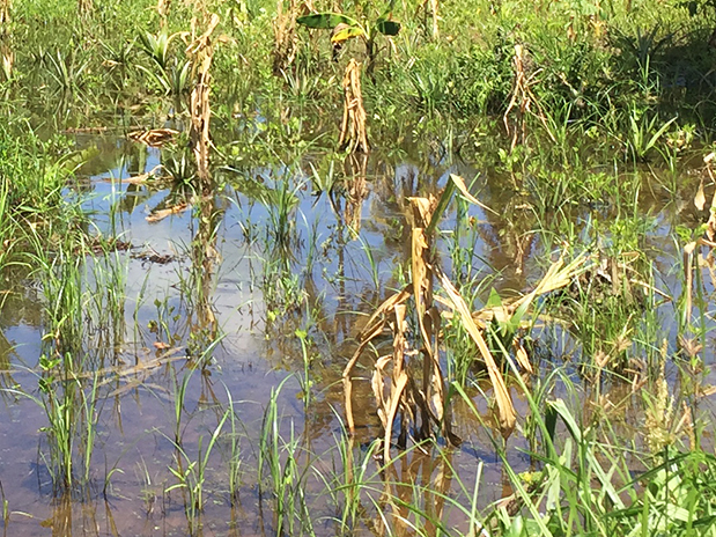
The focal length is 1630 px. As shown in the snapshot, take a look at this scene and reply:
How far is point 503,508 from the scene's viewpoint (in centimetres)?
334

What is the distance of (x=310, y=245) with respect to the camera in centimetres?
682

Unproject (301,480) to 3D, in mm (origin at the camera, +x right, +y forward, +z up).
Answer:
(-150, 4290, -552)

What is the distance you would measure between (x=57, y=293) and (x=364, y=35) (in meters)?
4.13

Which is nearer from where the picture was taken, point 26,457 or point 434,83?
point 26,457

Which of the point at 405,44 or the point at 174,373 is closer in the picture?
the point at 174,373

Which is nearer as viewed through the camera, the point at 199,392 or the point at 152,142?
the point at 199,392

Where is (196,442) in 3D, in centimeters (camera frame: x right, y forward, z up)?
(-48, 486, -52)

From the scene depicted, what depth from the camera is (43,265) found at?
19.6 ft

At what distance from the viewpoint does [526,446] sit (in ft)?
15.3

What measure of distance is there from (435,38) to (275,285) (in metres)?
4.25

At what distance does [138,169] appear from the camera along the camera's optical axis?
819 cm

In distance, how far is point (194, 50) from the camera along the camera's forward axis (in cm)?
826

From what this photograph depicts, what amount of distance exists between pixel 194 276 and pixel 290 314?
0.60 meters

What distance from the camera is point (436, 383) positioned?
466 centimetres

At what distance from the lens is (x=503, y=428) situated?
4216mm

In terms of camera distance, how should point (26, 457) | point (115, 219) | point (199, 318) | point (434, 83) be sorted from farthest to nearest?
point (434, 83), point (115, 219), point (199, 318), point (26, 457)

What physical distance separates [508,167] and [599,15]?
9.61ft

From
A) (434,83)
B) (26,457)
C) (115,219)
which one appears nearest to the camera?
(26,457)

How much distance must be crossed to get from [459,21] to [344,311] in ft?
16.5

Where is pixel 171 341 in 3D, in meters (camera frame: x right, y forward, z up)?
(-0.65, 5.64, -0.26)

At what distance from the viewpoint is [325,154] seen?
820 cm

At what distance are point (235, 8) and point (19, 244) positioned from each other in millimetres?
4313
